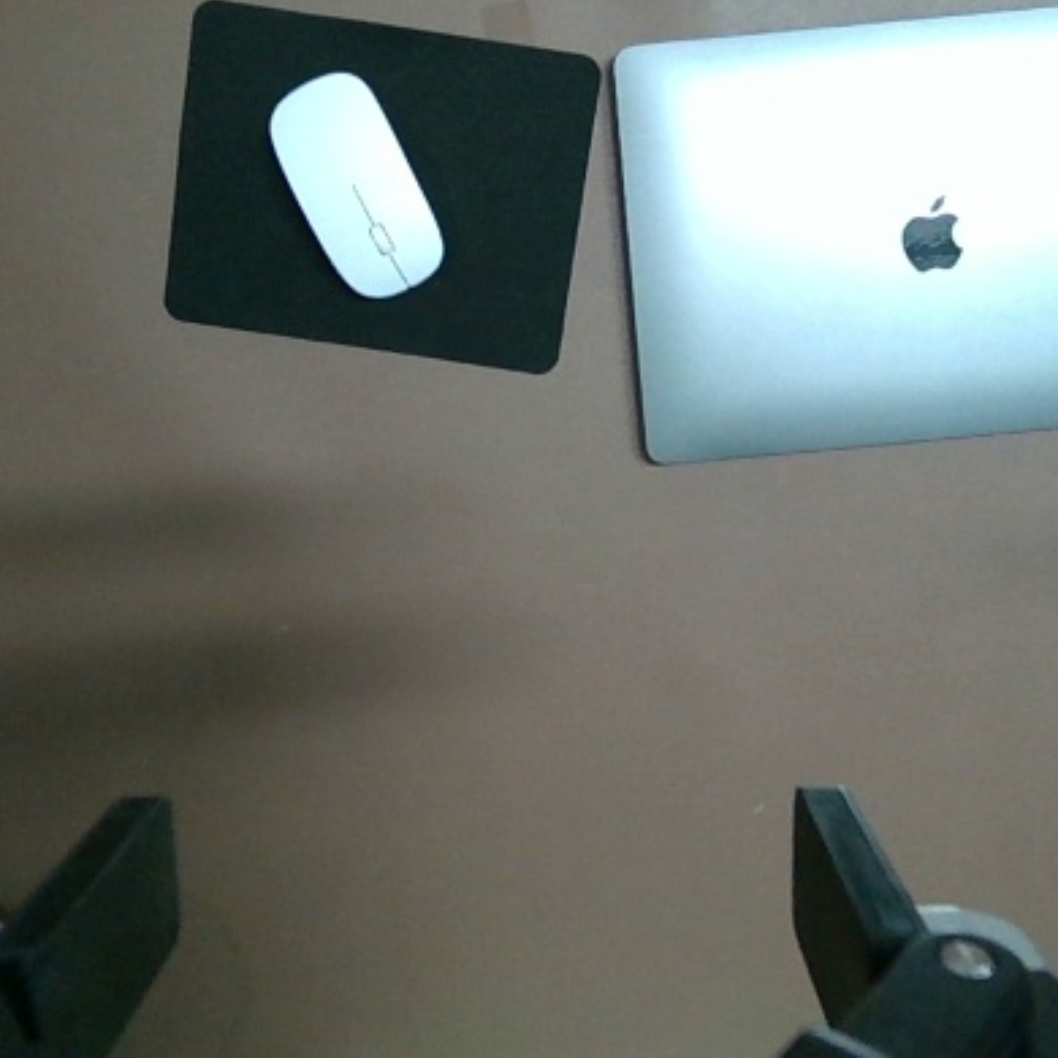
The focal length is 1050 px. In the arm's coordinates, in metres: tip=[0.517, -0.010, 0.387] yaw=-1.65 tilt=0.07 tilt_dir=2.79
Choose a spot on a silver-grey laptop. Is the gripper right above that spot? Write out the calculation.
Silver-grey laptop: at (942, 229)
Going straight down, the gripper lands at: (551, 423)
Offset right in the image ≈ 0.200 m
Offset up in the image ≈ 0.096 m
Image right, in the arm's axes = (cos(yaw), sin(yaw)) = (cos(-1.65), sin(-1.65)) = (-0.079, -0.997)
Image up, in the arm's axes = (-sin(yaw), cos(yaw)) = (0.997, -0.079)
Move = offset right × image right + offset up × image up = 0.200 × (-0.079, -0.997) + 0.096 × (0.997, -0.079) = (0.080, -0.207) m
Goal = tip + move = (0.517, -0.010) + (0.080, -0.207) = (0.597, -0.217) m
Distance to move = √(0.080² + (-0.207)²) = 0.222 m
Lined up (within 0.02 m)? 0.222 ≥ 0.02, so no
